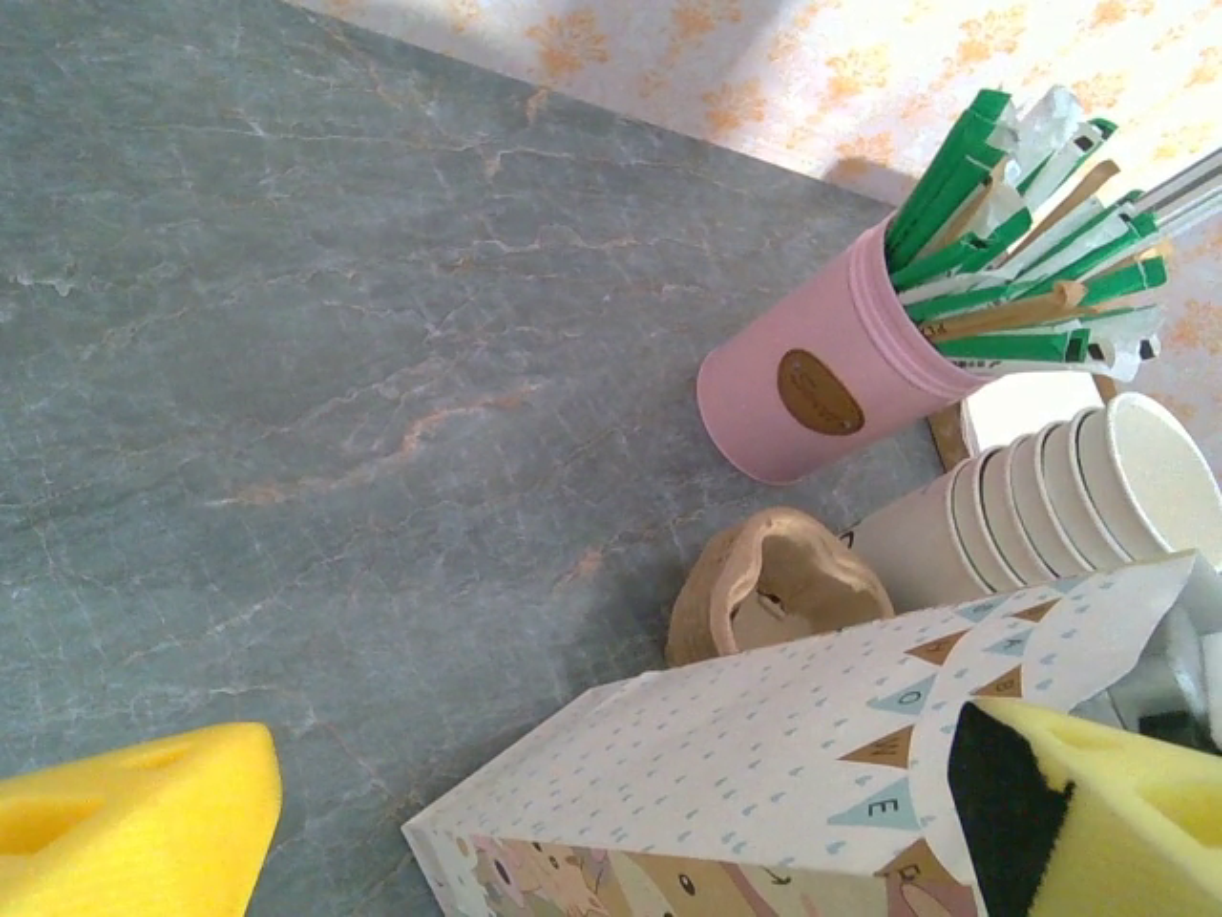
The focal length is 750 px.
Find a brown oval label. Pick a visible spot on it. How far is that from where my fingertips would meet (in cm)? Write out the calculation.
Where the fingertips would meet: at (611, 738), depth ~ 9.4 cm
Brown oval label: at (816, 396), depth ~ 41.1 cm
Ahead = object depth - fingertip depth = 41.1 - 9.4 = 31.7 cm
Right of the fingertips ~ 11.6 cm
Down from the fingertips ~ -7.0 cm
Total distance = sqrt(ahead**2 + right**2 + down**2) = sqrt(31.7**2 + 11.6**2 + (-7.0)**2) = 34.5 cm
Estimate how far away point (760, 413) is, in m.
0.444
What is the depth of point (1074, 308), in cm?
30.8
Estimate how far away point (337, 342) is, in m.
0.378
